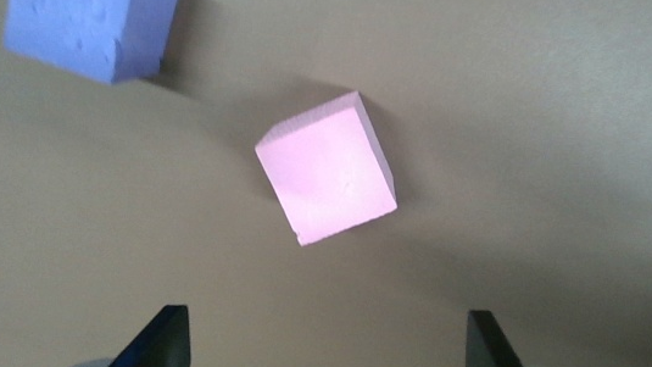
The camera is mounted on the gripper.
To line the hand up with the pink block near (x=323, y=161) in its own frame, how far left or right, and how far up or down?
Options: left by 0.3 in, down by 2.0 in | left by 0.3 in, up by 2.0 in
left by 0.3 in, up by 2.0 in
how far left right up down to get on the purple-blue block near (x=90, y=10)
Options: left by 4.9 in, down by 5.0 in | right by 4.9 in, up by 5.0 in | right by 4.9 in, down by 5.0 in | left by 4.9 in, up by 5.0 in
left by 4.9 in, up by 5.0 in
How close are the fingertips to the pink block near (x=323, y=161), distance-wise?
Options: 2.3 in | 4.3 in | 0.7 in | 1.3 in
4.3 in
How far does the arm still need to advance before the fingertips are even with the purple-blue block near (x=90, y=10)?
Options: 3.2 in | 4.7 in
3.2 in
